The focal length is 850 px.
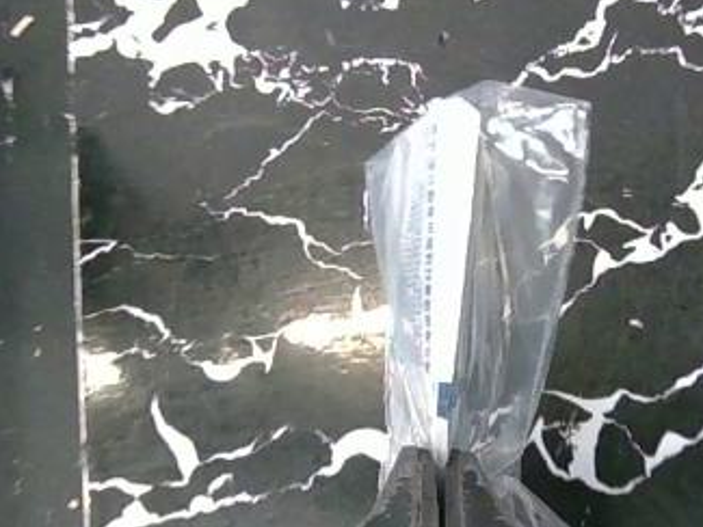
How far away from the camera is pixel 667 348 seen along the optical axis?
211mm

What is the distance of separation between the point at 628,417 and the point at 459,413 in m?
0.094

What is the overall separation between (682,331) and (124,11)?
0.182m

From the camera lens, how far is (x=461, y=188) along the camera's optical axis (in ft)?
0.406

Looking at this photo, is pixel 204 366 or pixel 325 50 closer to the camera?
pixel 204 366

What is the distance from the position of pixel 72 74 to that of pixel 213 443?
0.377 ft

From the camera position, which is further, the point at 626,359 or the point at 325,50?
the point at 325,50

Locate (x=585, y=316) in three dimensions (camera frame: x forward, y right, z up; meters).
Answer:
(0.216, 0.061, -0.014)

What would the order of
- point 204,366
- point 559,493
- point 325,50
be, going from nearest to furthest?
point 559,493, point 204,366, point 325,50

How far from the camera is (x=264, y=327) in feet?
0.751

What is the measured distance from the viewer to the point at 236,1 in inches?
10.16

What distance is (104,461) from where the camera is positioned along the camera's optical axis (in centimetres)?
22.5

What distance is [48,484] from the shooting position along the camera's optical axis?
242 mm

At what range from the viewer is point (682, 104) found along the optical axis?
22.9 centimetres

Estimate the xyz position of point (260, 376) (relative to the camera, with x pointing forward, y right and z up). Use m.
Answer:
(0.225, -0.024, -0.030)

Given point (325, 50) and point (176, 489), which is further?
point (325, 50)

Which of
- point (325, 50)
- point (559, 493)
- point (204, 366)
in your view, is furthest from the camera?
point (325, 50)

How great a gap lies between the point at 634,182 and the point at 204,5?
0.435ft

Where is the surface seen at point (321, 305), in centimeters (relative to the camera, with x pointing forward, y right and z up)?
(22.8, -0.8, -1.1)

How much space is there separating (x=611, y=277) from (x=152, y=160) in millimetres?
130

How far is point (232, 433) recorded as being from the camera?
22.2 centimetres

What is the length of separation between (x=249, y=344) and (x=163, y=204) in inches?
1.86

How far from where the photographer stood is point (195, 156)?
0.807ft
